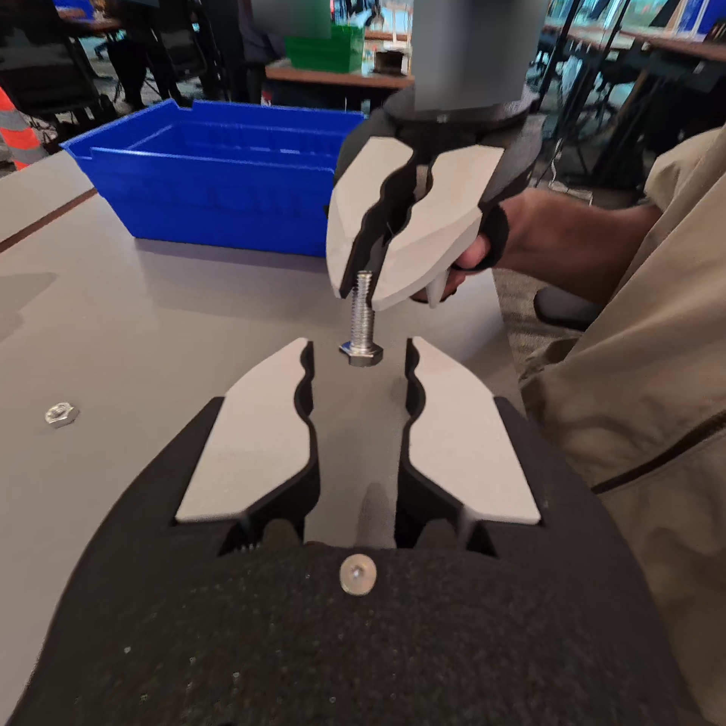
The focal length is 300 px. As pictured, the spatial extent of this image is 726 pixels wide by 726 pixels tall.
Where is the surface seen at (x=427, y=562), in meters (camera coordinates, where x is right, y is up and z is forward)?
(0.011, -0.033, 0.051)

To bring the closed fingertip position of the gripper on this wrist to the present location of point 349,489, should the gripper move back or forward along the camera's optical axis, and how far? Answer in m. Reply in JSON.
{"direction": "forward", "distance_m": 0.060}

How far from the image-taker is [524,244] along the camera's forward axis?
0.875 ft

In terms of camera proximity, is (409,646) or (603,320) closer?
(409,646)

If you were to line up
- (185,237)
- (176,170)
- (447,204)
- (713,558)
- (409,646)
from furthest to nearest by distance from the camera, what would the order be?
(185,237) > (176,170) > (713,558) > (447,204) > (409,646)

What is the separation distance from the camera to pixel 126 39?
2579 mm

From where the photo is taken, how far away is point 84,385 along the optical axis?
0.248 metres

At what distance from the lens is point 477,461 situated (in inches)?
2.86

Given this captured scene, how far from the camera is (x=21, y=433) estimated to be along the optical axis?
22.1 cm

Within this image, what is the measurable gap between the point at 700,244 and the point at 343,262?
27.3 cm

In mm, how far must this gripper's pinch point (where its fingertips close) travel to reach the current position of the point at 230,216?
294

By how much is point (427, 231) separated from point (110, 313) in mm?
333

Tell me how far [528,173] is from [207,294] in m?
0.306

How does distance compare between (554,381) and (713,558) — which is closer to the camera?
(713,558)

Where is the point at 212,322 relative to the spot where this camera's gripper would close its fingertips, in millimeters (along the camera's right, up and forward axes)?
(-146, 30, 155)

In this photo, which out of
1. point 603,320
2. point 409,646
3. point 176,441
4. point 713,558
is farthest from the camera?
point 603,320

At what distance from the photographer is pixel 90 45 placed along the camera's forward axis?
428.4 centimetres

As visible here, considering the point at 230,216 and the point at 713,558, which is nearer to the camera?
the point at 713,558

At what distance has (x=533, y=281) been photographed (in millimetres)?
1603

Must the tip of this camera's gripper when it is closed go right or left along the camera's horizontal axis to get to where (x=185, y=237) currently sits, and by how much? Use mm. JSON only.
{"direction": "left", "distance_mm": 220}

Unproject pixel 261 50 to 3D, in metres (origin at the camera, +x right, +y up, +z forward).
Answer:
(-0.478, 1.477, 1.440)

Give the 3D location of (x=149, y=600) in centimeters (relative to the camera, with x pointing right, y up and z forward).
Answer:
(-3.5, -3.8, 4.9)

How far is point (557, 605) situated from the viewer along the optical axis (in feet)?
0.150

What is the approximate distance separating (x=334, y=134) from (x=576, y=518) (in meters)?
0.527

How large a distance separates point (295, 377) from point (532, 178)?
316.5cm

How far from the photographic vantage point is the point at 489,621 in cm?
4.4

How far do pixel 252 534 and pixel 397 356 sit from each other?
22.6cm
